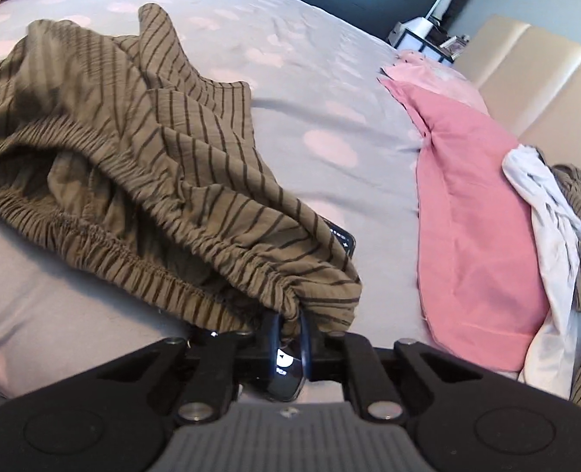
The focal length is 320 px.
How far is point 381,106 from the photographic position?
611mm

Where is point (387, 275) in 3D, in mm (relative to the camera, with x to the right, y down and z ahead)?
(89, 36, 287)

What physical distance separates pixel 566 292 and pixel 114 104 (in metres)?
0.493

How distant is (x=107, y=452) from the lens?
0.127 feet

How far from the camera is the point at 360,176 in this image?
0.377m

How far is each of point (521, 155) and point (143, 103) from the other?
568mm

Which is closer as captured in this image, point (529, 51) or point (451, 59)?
point (529, 51)

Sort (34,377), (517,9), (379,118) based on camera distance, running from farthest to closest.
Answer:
1. (517,9)
2. (379,118)
3. (34,377)

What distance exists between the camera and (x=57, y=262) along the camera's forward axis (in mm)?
171

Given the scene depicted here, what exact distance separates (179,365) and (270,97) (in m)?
0.400

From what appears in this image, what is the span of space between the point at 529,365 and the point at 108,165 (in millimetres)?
433

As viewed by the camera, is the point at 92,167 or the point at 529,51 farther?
the point at 529,51

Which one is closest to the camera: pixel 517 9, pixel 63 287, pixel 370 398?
pixel 370 398

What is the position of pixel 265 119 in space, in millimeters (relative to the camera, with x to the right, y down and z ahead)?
(-30, -140, 370)

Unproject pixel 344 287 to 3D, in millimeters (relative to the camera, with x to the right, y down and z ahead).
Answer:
(28, 27, 168)

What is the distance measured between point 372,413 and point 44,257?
212 millimetres

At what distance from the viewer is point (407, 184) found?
0.425 meters

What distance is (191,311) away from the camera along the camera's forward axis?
0.163 metres

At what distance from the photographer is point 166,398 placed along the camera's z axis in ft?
0.208

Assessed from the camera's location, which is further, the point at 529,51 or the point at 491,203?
the point at 529,51

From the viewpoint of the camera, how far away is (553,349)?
0.882ft

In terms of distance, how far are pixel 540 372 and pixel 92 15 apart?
87.6 cm

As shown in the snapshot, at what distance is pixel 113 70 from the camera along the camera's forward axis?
0.637 feet
